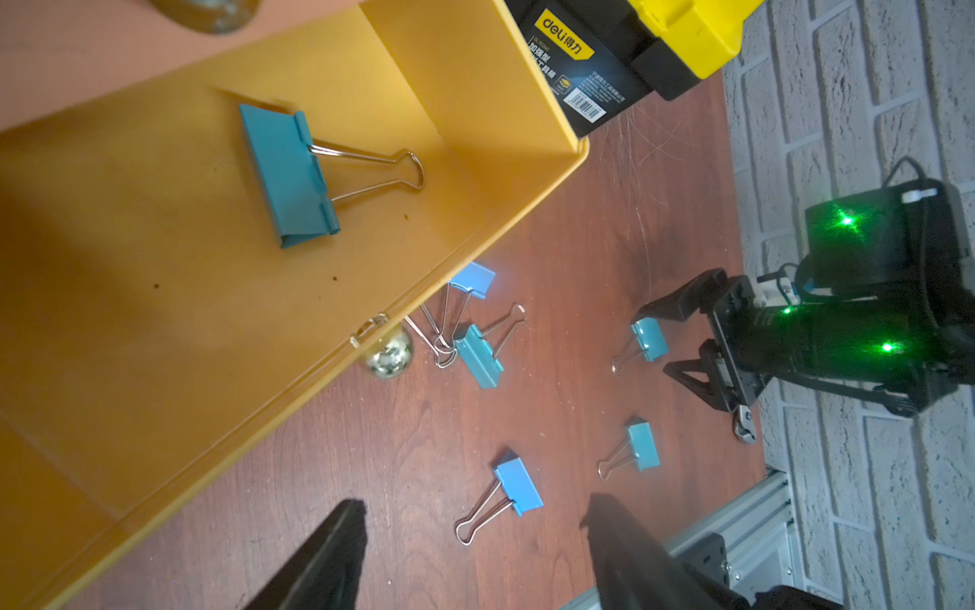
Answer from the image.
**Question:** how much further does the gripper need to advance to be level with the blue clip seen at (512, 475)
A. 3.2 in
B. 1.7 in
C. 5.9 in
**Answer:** C

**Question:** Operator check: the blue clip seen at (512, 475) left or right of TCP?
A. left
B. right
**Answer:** B

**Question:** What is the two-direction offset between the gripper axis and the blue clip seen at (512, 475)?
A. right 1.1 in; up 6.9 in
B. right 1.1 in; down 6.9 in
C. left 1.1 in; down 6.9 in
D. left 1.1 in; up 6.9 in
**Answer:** B

